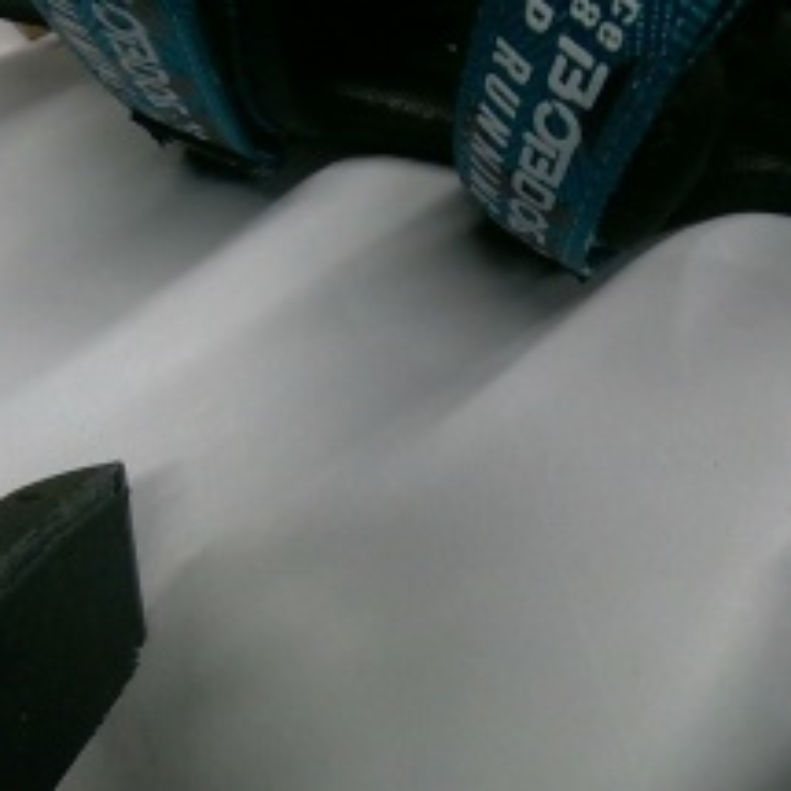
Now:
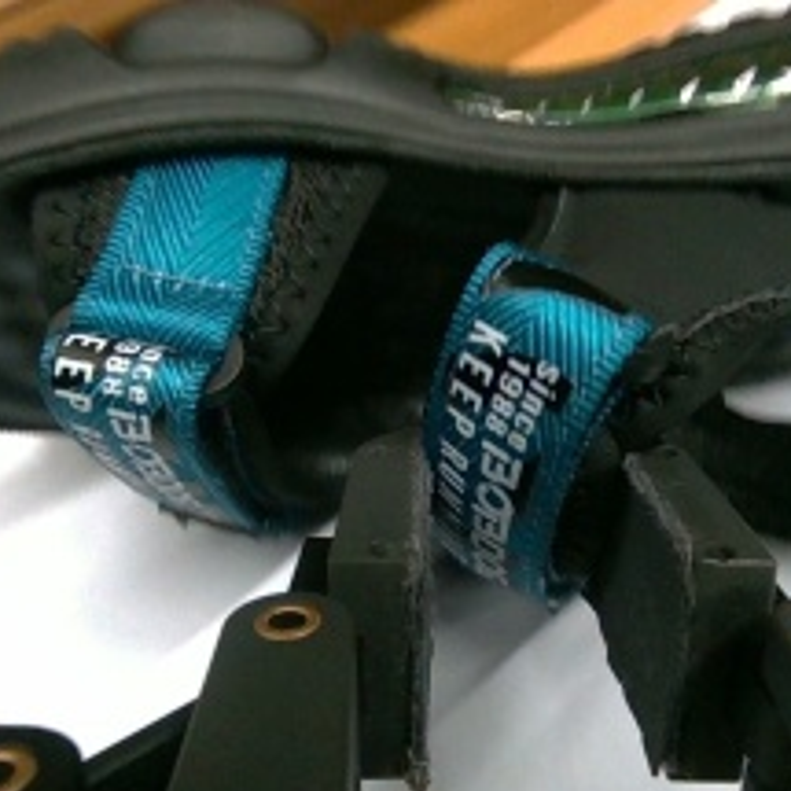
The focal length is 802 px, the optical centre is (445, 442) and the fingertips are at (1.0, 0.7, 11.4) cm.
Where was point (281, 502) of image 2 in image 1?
[282, 128]
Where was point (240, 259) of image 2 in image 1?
out of view
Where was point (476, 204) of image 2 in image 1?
out of view
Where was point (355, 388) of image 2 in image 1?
out of view
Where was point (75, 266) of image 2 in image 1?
out of view
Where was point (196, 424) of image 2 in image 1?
out of view
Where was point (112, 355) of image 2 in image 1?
out of view
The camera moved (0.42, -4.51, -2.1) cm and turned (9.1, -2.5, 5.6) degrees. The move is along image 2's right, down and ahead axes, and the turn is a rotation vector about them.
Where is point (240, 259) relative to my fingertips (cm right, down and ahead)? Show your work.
Same point in image 1: out of view, so can't triangulate
Depth ≈ 11.9 cm
Right of the camera = (x - centre x) · depth / focal length = (240 - 445) · 11.9 / 802 = -3.0 cm
Down from the camera = (y - centre y) · depth / focal length = (259 - 442) · 11.9 / 802 = -2.7 cm
Offset = (right, down, depth) - fingertips = (-3.0, -2.7, 11.9) - (1.0, 0.7, 11.4) = (-4.0, -3.4, 0.5) cm
If I closed now, would that point be between the fingertips? no
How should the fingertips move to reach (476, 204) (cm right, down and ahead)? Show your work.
Same point in image 1: out of view, so can't triangulate
Depth ≈ 12.4 cm
Right of the camera = (x - centre x) · depth / focal length = (476 - 445) · 12.4 / 802 = 0.5 cm
Down from the camera = (y - centre y) · depth / focal length = (204 - 442) · 12.4 / 802 = -3.7 cm
Offset = (right, down, depth) - fingertips = (0.5, -3.7, 12.4) - (1.0, 0.7, 11.4) = (-0.5, -4.4, 1.0) cm
If I closed now, would that point be between the fingertips? no
